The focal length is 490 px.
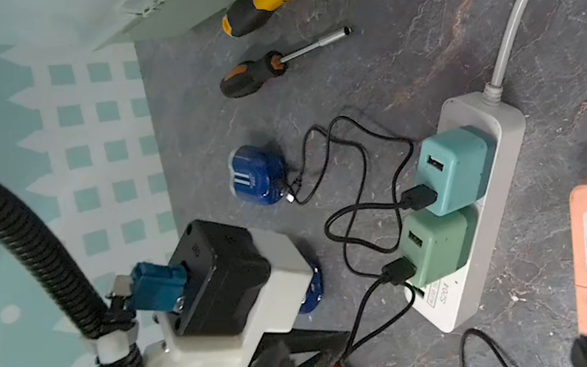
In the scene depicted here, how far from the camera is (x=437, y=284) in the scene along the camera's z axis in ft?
1.163

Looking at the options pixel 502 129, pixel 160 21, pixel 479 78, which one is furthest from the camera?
pixel 160 21

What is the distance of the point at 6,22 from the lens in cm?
51.6

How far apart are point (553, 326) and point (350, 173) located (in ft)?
0.709

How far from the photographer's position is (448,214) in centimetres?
30.3

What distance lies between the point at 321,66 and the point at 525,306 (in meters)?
0.266

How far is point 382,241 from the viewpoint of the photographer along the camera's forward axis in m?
0.441

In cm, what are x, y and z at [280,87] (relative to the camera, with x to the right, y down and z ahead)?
(-1.0, -9.6, 52.7)

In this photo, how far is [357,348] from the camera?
505 millimetres

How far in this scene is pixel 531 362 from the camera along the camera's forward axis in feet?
1.095

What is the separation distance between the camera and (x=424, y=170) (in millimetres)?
297

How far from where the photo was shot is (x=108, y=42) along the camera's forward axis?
0.586m

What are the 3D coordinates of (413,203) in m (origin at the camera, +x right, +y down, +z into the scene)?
(0.074, 0.012, 0.297)

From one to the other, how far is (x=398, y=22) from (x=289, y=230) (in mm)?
268

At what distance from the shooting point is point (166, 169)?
825 mm

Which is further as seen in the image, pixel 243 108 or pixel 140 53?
pixel 140 53

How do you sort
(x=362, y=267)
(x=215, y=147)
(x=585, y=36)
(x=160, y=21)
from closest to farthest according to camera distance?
(x=585, y=36) → (x=362, y=267) → (x=160, y=21) → (x=215, y=147)

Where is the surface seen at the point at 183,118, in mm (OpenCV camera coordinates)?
(-142, -89, 742)

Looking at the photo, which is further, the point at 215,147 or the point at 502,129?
the point at 215,147

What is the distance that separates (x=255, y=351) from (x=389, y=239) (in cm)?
23.9

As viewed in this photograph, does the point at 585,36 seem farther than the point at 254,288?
Yes

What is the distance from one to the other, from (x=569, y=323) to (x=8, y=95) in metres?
0.803

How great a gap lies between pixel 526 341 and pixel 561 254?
7.2 centimetres
